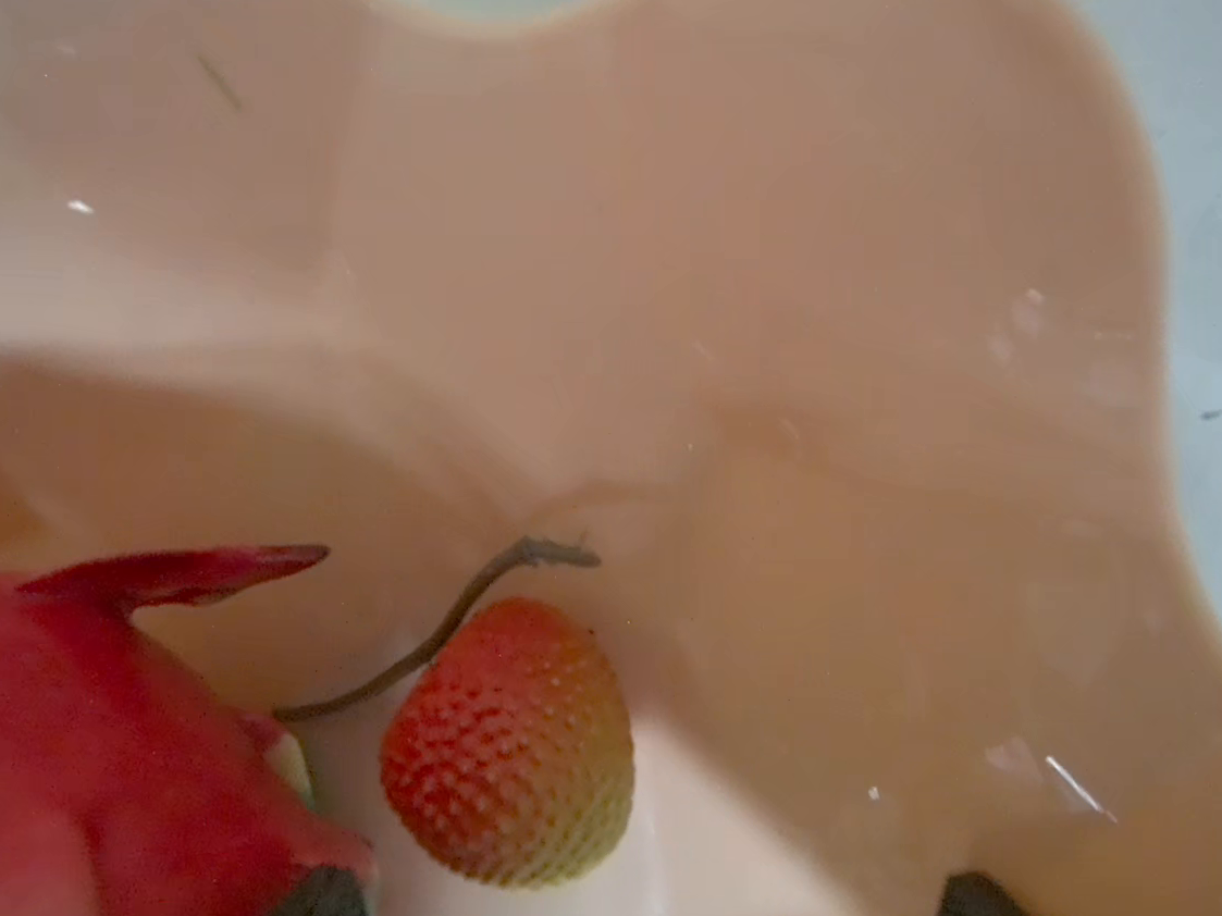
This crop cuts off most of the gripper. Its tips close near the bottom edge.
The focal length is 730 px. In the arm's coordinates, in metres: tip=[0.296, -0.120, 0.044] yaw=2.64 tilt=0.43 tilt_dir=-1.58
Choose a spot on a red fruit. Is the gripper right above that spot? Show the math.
Red fruit: pixel (506, 752)
Going straight down, the gripper lands at: (691, 794)
Error right in the image ≈ -0.023 m
Error up in the image ≈ 0.016 m
Image right, in the arm's axes = (cos(yaw), sin(yaw)) = (cos(2.64), sin(2.64)) = (-0.877, 0.481)
Image up, in the arm's axes = (-sin(yaw), cos(yaw)) = (-0.481, -0.877)
Move = error right × image right + error up × image up = -0.023 × (-0.877, 0.481) + 0.016 × (-0.481, -0.877) = (0.012, -0.025) m
Goal = tip + move = (0.296, -0.120) + (0.012, -0.025) = (0.308, -0.145) m
Length of the move = √(0.012² + (-0.025)²) = 0.028 m
Lined up (within 0.02 m)? 0.028 ≥ 0.02, so no
